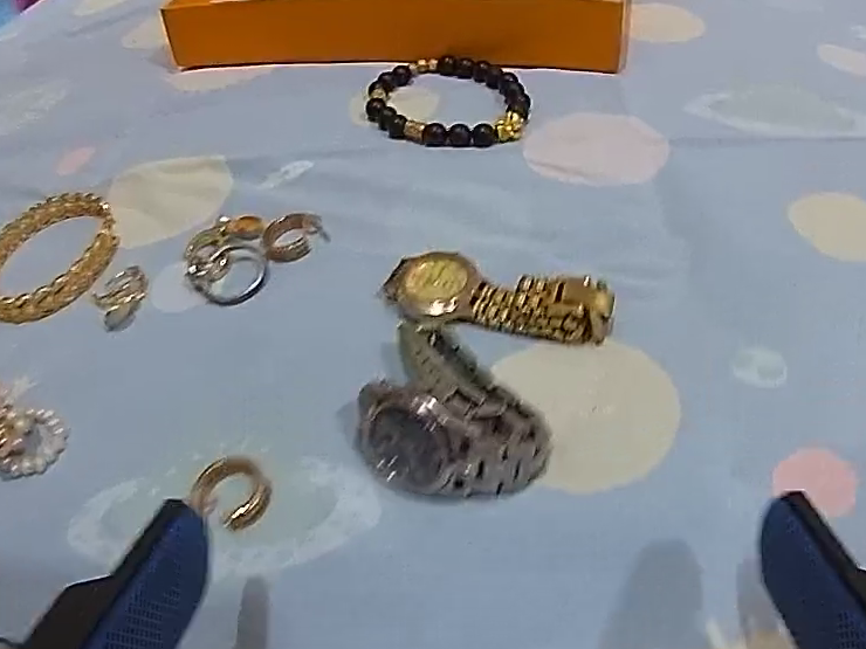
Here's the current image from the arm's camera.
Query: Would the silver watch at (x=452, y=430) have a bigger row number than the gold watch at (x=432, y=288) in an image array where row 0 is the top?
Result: yes
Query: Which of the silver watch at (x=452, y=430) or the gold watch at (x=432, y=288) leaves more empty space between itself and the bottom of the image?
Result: the gold watch
